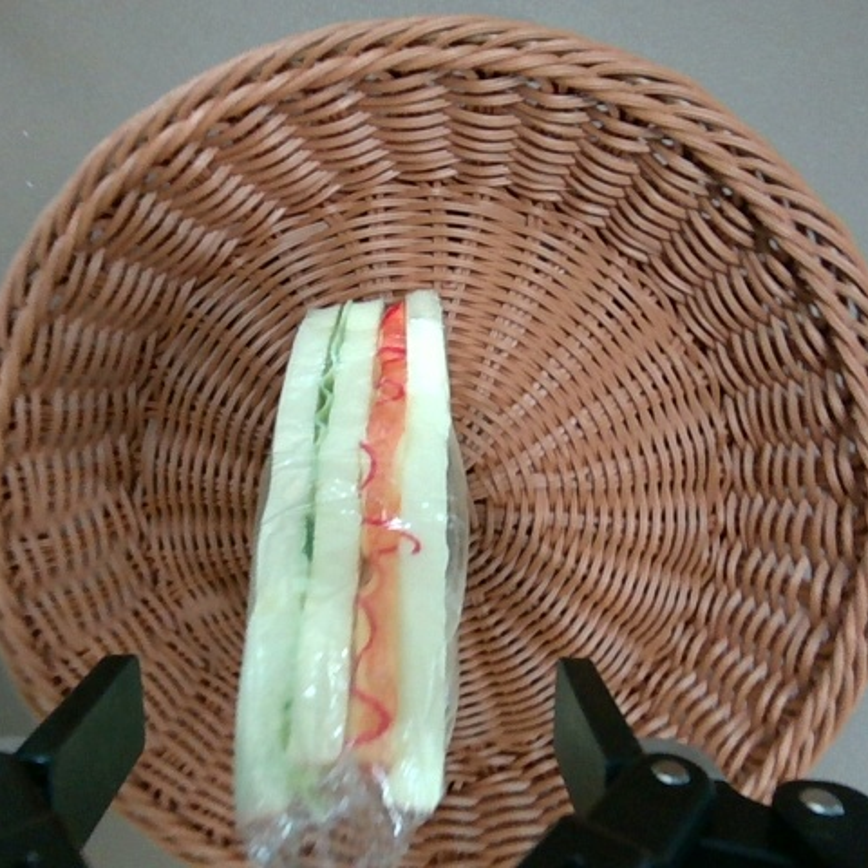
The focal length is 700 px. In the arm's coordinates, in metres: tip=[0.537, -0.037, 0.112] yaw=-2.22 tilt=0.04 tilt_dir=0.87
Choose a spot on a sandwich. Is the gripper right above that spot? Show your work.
Sandwich: pixel (357, 579)
Spot straight below the gripper: (354, 668)
Gap right in the image ≈ 0.000 m
Gap up in the image ≈ 0.019 m
Image right, in the arm's axes = (cos(yaw), sin(yaw)) = (cos(-2.22), sin(-2.22)) = (-0.605, -0.797)
Image up, in the arm's axes = (-sin(yaw), cos(yaw)) = (0.797, -0.605)
Move = gap right · image right + gap up · image up = 0.000 · (-0.605, -0.797) + 0.019 · (0.797, -0.605) = (0.015, -0.011) m
New position = tip + move = (0.537, -0.037) + (0.015, -0.011) = (0.552, -0.048) m
Distance to move = √(0.015² + (-0.011)²) = 0.019 m
Lined up (within 0.02 m)? 0.019 < 0.02, so yes
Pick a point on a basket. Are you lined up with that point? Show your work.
Basket: pixel (673, 362)
Spot straight below the gripper: (354, 668)
Gap right in the image ≈ 0.102 m
Gap up in the image ≈ 0.065 m
Image right, in the arm's axes = (cos(yaw), sin(yaw)) = (cos(-2.22), sin(-2.22)) = (-0.605, -0.797)
Image up, in the arm's axes = (-sin(yaw), cos(yaw)) = (0.797, -0.605)
Move = gap right · image right + gap up · image up = 0.102 · (-0.605, -0.797) + 0.065 · (0.797, -0.605) = (-0.010, -0.121) m
New position = tip + move = (0.537, -0.037) + (-0.010, -0.121) = (0.527, -0.158) m
Distance to move = √((-0.010)² + (-0.121)²) = 0.121 m
Lined up (within 0.02 m)? 0.121 ≥ 0.02, so no
